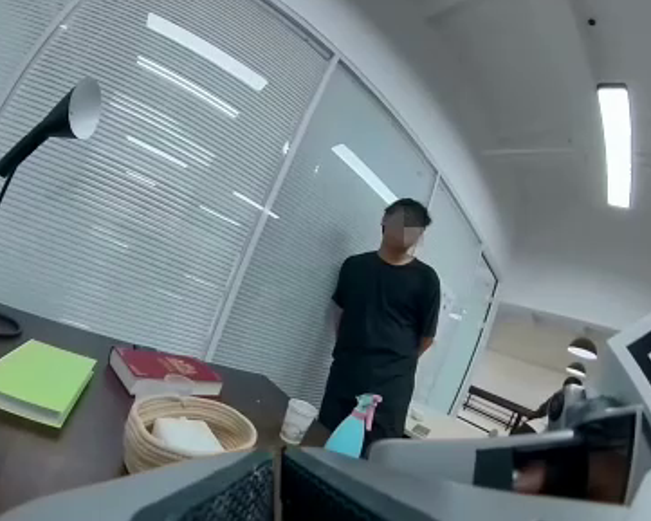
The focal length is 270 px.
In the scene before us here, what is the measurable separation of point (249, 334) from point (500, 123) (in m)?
3.01

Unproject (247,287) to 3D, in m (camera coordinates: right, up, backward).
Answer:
(-0.324, -0.108, -1.108)

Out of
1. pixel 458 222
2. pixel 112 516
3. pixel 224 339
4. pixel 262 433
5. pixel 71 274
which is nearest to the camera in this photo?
pixel 112 516

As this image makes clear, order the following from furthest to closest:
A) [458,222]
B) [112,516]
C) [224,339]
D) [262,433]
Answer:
[458,222], [224,339], [262,433], [112,516]

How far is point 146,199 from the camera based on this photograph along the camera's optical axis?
83.0 centimetres

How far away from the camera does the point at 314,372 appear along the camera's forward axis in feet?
4.52

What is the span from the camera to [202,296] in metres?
0.98

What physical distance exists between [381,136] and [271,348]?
1345 millimetres

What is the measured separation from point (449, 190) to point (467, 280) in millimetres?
948

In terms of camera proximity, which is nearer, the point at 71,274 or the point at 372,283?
the point at 71,274

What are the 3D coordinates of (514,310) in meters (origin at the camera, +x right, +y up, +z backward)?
(2.501, -0.558, -3.274)

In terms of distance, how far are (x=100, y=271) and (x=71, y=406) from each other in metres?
0.60

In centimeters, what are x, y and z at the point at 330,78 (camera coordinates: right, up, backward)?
(5.2, 94.3, -134.0)

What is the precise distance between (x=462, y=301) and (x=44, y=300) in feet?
9.78

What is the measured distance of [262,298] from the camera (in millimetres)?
1153

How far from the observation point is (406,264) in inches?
48.56

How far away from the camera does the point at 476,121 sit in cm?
242.6

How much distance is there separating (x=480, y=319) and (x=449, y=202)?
1693 millimetres

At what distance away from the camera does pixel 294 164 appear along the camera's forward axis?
122.9 centimetres

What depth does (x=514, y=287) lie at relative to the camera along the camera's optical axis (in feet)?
10.53

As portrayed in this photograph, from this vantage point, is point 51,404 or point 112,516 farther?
point 51,404

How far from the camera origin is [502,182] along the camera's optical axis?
283.1 centimetres

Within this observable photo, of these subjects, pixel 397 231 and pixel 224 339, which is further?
pixel 397 231
